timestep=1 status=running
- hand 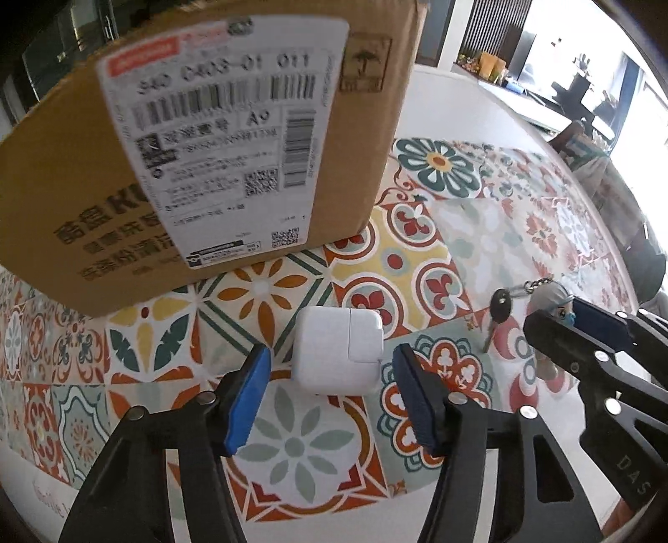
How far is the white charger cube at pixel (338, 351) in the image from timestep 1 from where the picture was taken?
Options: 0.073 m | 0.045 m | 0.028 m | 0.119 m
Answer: 0.119 m
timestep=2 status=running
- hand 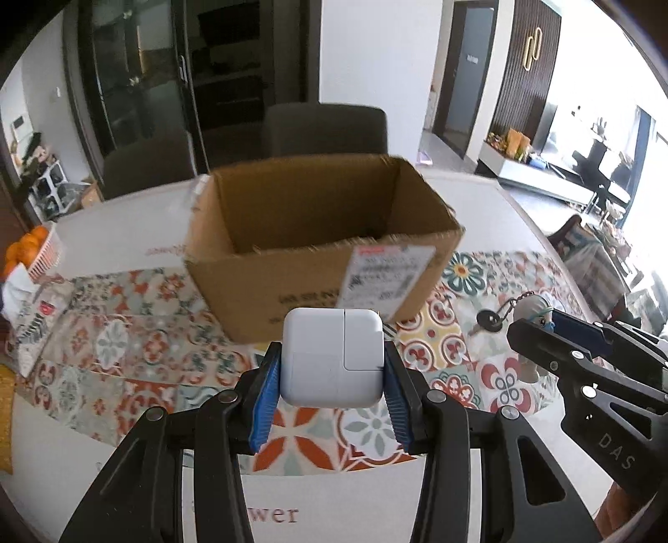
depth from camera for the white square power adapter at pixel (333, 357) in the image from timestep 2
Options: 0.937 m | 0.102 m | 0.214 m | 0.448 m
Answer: 0.102 m
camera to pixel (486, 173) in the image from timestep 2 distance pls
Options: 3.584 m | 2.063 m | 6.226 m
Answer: 2.063 m
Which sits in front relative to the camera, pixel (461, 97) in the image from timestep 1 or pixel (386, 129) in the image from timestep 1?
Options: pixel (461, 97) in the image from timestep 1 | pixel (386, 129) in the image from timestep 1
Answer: pixel (386, 129) in the image from timestep 1
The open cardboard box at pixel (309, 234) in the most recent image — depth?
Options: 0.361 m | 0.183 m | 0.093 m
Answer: 0.361 m
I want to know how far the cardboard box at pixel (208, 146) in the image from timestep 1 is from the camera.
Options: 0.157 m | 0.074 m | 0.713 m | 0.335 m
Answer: 0.074 m
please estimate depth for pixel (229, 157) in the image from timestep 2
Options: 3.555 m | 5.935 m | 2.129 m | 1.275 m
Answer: 2.129 m
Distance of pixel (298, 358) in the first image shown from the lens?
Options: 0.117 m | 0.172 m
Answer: 0.117 m
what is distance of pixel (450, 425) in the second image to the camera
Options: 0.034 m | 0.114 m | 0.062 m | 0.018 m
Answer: 0.062 m
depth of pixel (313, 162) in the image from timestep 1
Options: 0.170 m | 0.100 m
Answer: 0.100 m
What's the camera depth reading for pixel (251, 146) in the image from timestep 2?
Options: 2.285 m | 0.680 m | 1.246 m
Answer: 2.285 m
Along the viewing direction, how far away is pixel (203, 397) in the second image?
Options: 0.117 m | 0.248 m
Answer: 0.248 m
